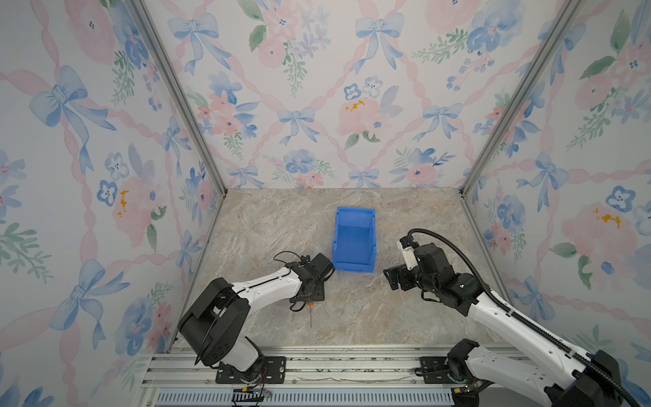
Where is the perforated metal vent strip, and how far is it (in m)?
(208, 398), 0.715 m
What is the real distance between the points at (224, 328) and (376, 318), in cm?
56.2
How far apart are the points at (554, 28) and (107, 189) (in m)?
1.28
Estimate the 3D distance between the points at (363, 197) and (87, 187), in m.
0.95
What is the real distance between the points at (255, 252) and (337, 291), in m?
0.37
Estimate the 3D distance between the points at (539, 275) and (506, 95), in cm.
63.1
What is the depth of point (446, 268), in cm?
60.0
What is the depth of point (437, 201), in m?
1.18
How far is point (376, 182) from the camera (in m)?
1.23
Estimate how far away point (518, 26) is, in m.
0.75
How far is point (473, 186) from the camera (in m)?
1.19
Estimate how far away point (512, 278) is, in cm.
94.6
